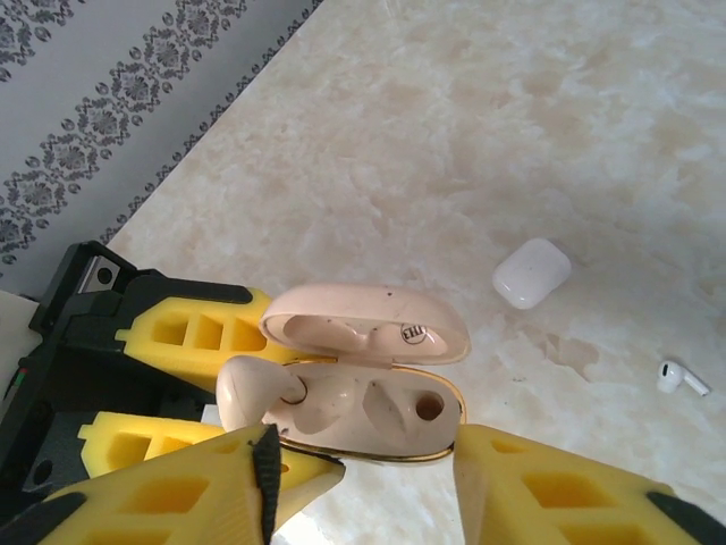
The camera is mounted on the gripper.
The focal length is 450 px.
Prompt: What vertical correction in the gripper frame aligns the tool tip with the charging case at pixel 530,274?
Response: Down: 8.2cm.

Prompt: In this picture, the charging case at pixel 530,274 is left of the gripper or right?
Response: Right.

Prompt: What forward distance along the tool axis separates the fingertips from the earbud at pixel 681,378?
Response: 17.7cm.

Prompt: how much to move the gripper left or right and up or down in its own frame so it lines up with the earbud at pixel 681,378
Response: Right: 22.2cm; down: 12.5cm.

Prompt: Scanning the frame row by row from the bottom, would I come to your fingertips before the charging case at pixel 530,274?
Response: Yes.

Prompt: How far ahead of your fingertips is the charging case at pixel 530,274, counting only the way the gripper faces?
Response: 25.6cm.

